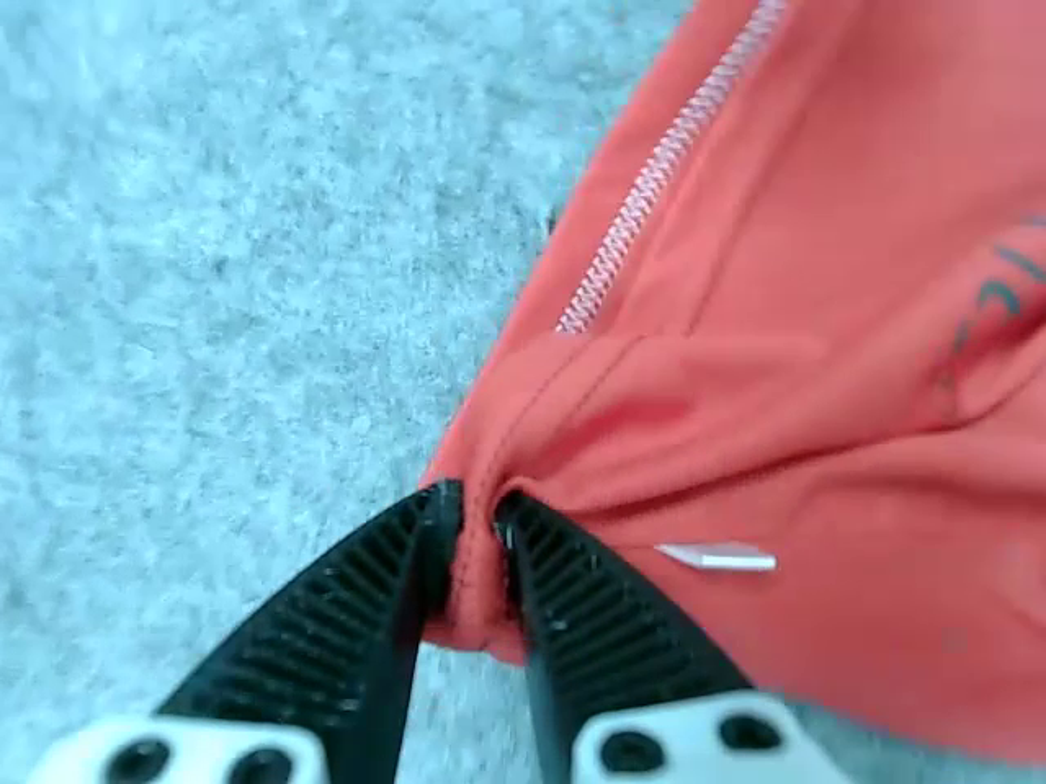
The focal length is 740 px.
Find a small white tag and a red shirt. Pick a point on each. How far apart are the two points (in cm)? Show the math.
Small white tag: pixel (719, 561), depth ≈ 14.3 cm
Red shirt: pixel (785, 327), depth ≈ 14.8 cm
Offset in the image plane ≈ 4.7 cm
Depth offset = 14.8 - 14.3 = 0.5 cm
Total distance = sqrt(offset in the image plane^2 + depth offset^2) = sqrt(4.7^2 + 0.5^2) = 4.7 cm
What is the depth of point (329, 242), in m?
0.166
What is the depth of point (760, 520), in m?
0.145
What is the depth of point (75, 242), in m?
0.164
